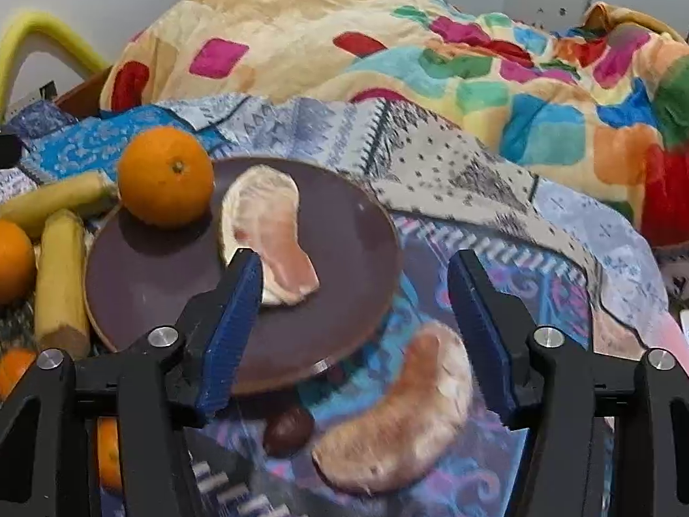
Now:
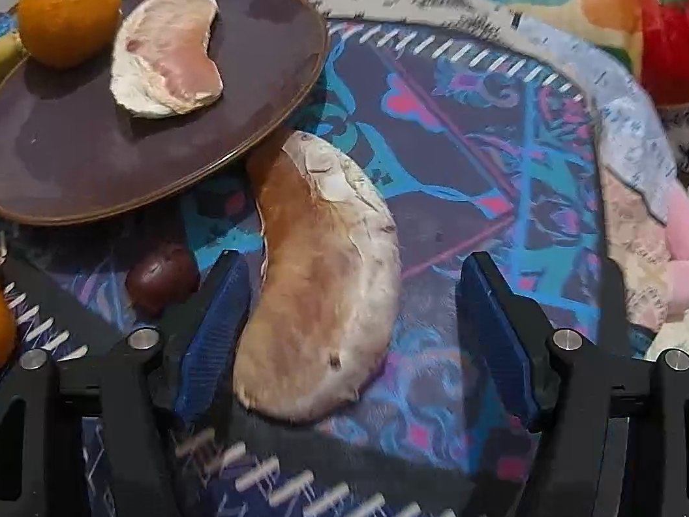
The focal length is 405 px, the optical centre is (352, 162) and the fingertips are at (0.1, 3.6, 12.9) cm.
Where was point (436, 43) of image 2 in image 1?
[477, 241]
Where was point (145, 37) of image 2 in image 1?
[248, 228]
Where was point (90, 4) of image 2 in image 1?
[192, 183]
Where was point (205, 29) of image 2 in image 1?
[293, 219]
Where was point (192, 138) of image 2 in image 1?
[300, 327]
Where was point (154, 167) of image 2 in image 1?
[272, 348]
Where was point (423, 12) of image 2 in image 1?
[466, 208]
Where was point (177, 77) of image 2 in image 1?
[281, 270]
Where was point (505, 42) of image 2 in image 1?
[530, 238]
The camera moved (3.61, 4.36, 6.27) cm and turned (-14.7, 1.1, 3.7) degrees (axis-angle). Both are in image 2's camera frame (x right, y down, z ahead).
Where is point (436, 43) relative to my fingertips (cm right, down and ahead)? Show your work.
Match in image 1: (477, 241)
Lens distortion: too large to triangulate
Depth ≈ 20.8 cm
Right of the camera ≈ 4.5 cm
Down from the camera ≈ -6.4 cm
From the fingertips = (right, down, depth) − fingertips = (4.5, -6.4, 20.8) − (0.1, 3.6, 12.9) = (4.4, -10.0, 7.9) cm
If I closed now, would that point be between the fingertips? no
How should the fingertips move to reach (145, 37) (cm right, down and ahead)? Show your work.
Match in image 1: (248, 228)
Lens distortion: too large to triangulate
Depth ≈ 17.3 cm
Right of the camera ≈ -10.2 cm
Down from the camera ≈ -6.1 cm
From the fingertips = (right, down, depth) − fingertips = (-10.2, -6.1, 17.3) − (0.1, 3.6, 12.9) = (-10.3, -9.7, 4.4) cm
If I closed now, would that point be between the fingertips? no
